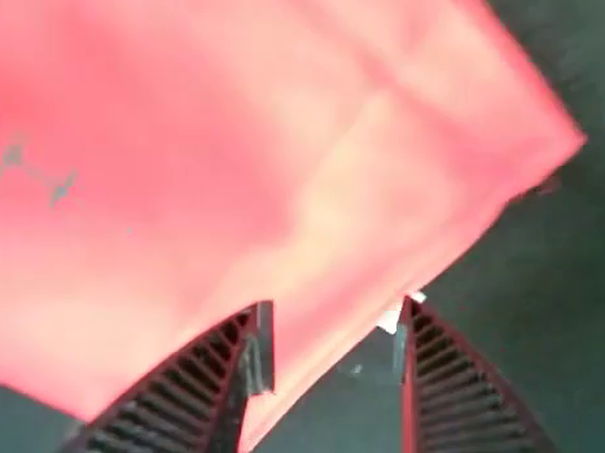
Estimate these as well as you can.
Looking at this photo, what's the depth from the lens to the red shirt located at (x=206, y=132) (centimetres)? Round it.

~15 cm

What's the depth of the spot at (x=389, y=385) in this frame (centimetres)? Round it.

~20 cm

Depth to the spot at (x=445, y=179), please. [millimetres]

~160 mm

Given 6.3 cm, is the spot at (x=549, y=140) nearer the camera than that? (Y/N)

N

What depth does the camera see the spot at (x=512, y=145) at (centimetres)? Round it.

~16 cm

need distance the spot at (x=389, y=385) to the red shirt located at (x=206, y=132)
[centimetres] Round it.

~11 cm

